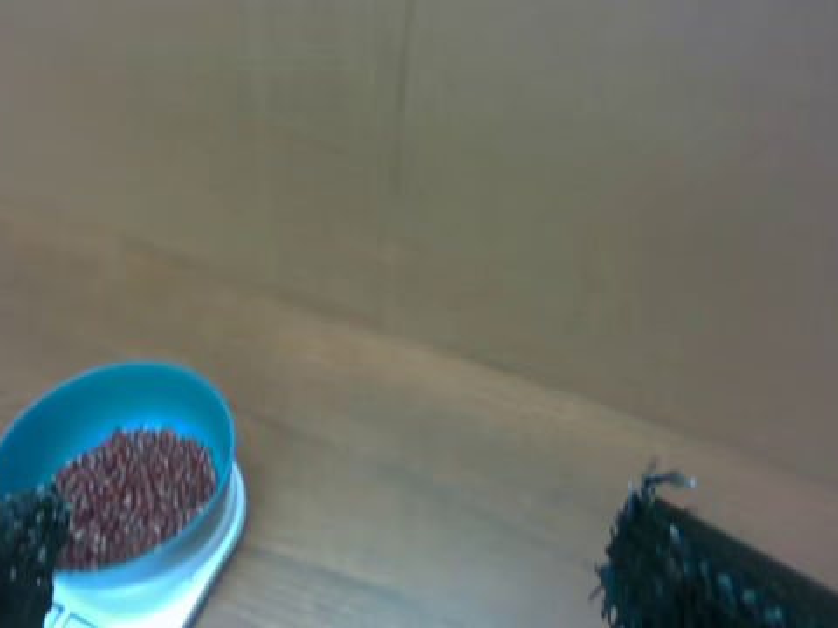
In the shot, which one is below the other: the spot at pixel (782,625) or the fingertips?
The spot at pixel (782,625)
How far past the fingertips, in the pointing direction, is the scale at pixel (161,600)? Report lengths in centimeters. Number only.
20.2
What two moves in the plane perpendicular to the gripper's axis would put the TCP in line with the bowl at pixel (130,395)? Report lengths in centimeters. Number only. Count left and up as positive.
17.7, -18.1
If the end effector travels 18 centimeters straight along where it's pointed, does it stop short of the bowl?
Yes
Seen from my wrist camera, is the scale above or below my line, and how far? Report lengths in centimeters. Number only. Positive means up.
-27.7
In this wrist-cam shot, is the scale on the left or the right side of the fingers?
left
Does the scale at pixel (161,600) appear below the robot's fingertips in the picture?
Yes
